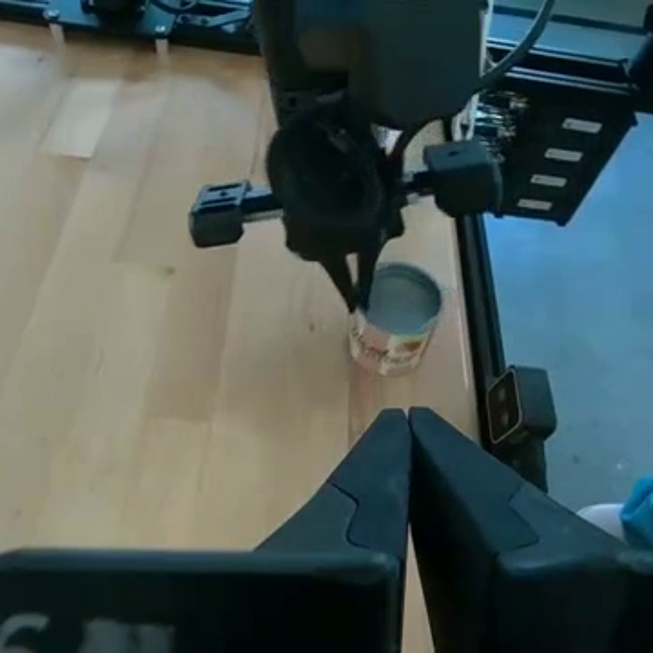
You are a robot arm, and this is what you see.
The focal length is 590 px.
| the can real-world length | 8.2 cm. |
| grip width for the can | 5.1 cm. |
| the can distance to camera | 41.7 cm. |
